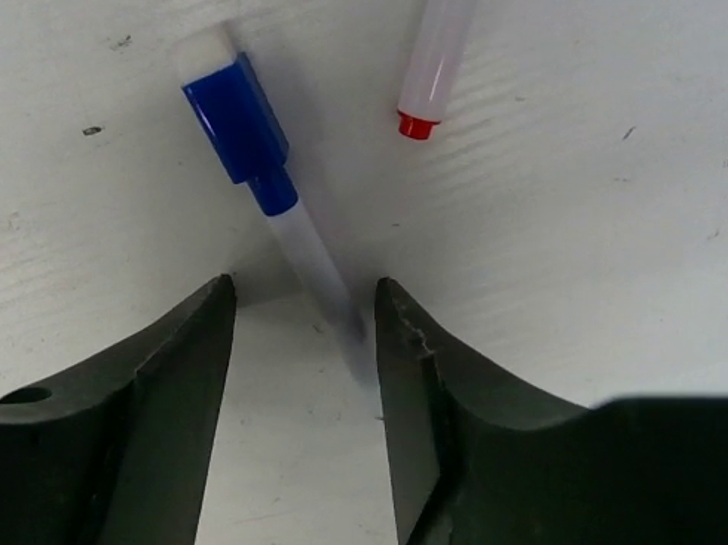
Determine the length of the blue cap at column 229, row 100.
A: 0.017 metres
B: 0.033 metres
B: 0.033 metres
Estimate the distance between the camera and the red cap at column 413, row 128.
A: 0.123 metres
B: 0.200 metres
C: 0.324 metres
A: 0.123 metres
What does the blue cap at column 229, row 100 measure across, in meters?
0.015 metres.
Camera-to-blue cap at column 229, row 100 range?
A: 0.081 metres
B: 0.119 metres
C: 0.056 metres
B: 0.119 metres
